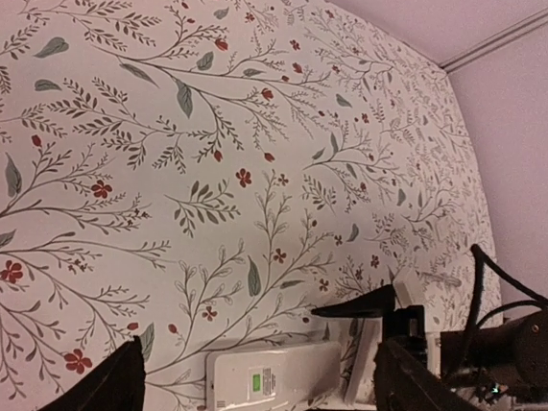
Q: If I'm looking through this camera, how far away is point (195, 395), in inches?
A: Looks like 8.8 in.
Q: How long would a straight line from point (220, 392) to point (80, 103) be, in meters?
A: Estimated: 0.251 m.
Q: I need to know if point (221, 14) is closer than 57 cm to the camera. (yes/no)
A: Yes
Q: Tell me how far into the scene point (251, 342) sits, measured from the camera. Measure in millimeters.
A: 264 mm, roughly.
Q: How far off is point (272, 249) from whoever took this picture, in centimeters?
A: That's 29.8 cm.
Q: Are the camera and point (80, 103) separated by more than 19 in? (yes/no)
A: No
